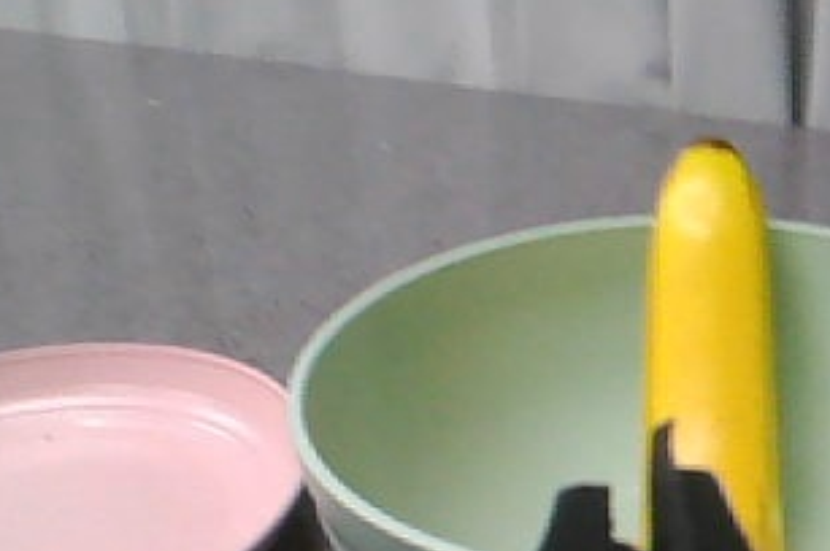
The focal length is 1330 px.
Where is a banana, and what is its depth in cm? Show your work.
Location: (712, 328)
Edges: (646, 358), (771, 352)
Apparent size = √((771 - 646)² + (358 - 352)²) = 125 px
Real size ≈ 3.7 cm
Depth = focal length × real size / apparent size = 1330 × 3.7 / 125 = 39.4 cm
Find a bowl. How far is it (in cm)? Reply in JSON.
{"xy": [471, 390], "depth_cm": 41.2}
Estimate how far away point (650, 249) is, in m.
0.435
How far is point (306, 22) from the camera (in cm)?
101.1
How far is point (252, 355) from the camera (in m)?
0.571
